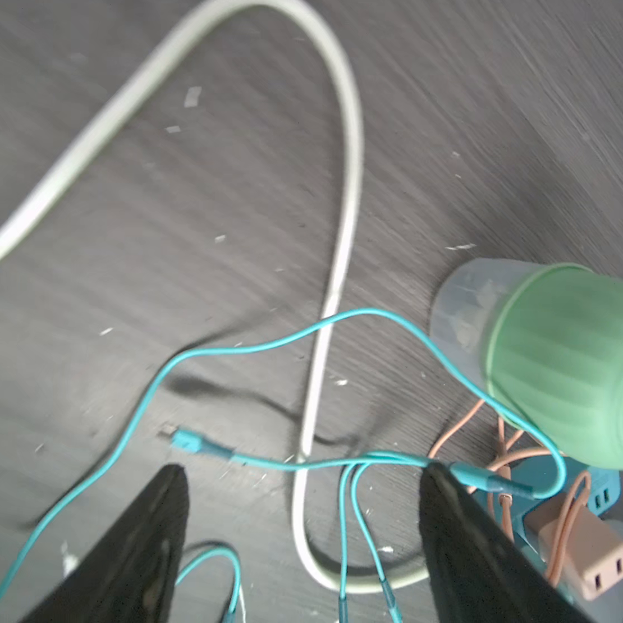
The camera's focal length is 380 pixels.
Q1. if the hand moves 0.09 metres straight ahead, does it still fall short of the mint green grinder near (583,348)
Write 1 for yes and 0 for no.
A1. 0

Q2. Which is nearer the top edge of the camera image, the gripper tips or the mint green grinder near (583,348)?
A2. the mint green grinder near (583,348)

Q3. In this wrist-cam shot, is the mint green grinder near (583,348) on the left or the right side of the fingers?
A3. right

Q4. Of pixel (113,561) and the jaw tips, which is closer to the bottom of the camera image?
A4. pixel (113,561)

